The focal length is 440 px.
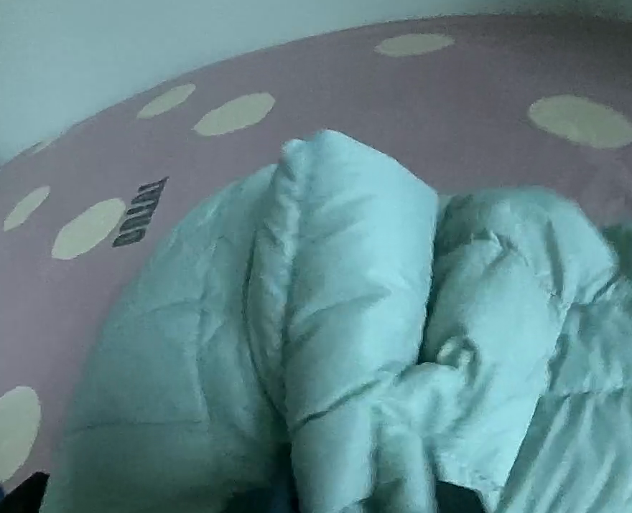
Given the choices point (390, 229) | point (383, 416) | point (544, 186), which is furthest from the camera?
point (544, 186)

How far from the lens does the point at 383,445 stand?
3.77 inches

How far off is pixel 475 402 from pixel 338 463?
46 mm

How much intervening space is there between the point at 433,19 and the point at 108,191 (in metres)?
0.56

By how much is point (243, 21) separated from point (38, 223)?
0.47 meters

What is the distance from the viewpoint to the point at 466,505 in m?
0.08

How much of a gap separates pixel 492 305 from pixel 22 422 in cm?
35.0

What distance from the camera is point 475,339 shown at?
0.12 metres

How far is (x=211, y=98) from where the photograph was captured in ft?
2.02

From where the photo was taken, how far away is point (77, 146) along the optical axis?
0.71 m

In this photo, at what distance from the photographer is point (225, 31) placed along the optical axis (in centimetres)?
71.5

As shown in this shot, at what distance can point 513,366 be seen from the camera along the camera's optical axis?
0.12m

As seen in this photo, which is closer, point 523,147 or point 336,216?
point 336,216

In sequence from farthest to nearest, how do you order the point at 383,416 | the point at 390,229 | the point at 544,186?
the point at 544,186, the point at 390,229, the point at 383,416

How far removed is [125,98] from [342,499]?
0.93 m

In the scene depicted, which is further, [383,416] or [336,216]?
[336,216]

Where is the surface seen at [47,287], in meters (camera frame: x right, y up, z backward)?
(-0.283, -0.019, -0.404)

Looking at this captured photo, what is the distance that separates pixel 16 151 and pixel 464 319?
1.18 m

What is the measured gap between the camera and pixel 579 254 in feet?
0.48

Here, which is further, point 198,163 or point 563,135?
point 198,163

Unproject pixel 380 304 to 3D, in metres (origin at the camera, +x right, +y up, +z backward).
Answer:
(0.017, -0.012, -0.114)

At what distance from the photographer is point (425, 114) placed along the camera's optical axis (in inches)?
16.34

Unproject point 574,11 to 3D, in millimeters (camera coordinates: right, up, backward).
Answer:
(418, 453, -581)
